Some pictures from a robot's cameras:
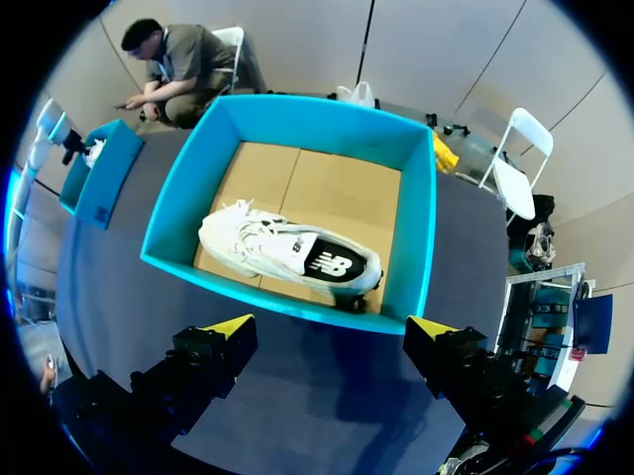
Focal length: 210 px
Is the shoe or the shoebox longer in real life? The shoebox
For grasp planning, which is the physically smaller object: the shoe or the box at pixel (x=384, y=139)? The shoe
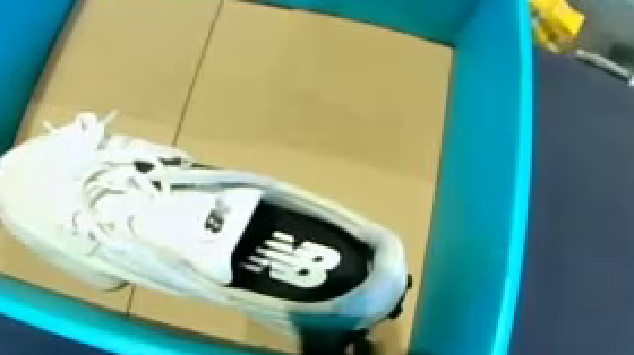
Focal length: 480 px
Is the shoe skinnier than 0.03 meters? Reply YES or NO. NO
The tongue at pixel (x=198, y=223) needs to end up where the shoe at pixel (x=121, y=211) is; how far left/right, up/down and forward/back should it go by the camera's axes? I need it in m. Left 0.048 meters, up 0.006 meters and forward 0.015 meters
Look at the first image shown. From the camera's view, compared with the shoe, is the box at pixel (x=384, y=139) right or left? Right
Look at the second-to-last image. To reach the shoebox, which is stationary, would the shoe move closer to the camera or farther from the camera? Farther
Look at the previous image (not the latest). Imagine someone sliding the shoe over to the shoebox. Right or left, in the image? Right
